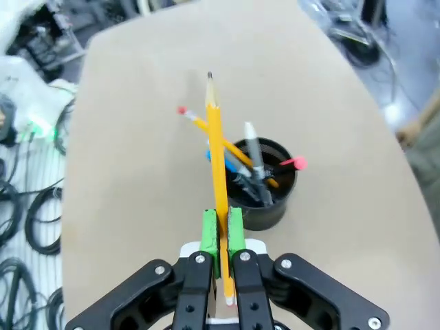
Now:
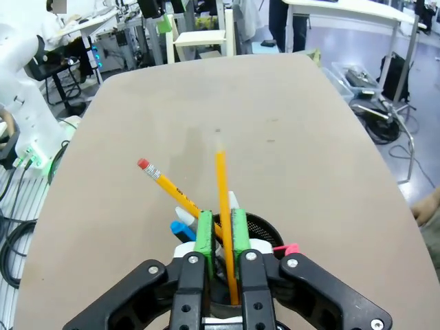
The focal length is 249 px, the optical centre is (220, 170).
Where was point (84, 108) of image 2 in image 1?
[63, 70]
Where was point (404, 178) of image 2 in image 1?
[388, 100]
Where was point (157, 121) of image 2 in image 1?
[154, 70]
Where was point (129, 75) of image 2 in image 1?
[112, 31]
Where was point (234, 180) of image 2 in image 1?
[235, 113]
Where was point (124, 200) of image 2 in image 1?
[142, 145]
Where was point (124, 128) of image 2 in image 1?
[124, 82]
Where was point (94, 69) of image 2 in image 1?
[65, 31]
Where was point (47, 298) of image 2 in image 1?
[90, 248]
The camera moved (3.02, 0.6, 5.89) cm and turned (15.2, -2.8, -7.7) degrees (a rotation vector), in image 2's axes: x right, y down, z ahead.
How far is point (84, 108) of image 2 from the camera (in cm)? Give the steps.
Same point in image 1: (63, 70)
Lens distortion: too large to triangulate
Estimated depth ~ 216.4 cm
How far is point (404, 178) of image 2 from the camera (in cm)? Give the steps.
Same point in image 1: (388, 100)
Lens distortion: too large to triangulate
Estimated depth ~ 133.9 cm
